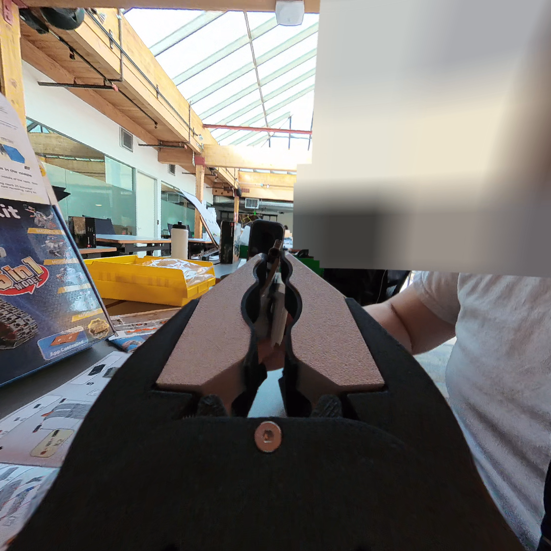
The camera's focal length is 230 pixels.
> Which one is deeper in the image, the surface at column 108, row 129 or the white T-shirt located at column 492, row 372? Tell me briefly.
Farther: the surface at column 108, row 129
> How far back from the lens is the blue kit box located at column 39, row 283? Tell me briefly.
About 29.7 centimetres.
> Which object has the greater depth, the yellow bin located at column 143, row 280 or the surface at column 273, row 49? Tell me briefly.
The surface at column 273, row 49, by depth.
> ok so the surface at column 460, row 367 and the surface at column 516, row 495, which one is further away from the camera in this shot
Answer in a sentence.
The more distant is the surface at column 460, row 367.
> Is the distance from the camera to the surface at column 533, row 447 smaller than the distance from the camera to the surface at column 91, row 22?
Yes.
> Depth estimate for the surface at column 279, row 326, please. Tell me briefly.
18.7 centimetres.
> How far is it from the blue kit box located at column 39, row 283 over to the surface at column 279, row 326? Tell me briefly.
About 32.8 centimetres, straight-line.
> Based on this photo, what's the distance between the surface at column 108, row 129 and the white T-shirt located at column 492, row 372? Tell me briefly.
Looks like 674.3 centimetres.
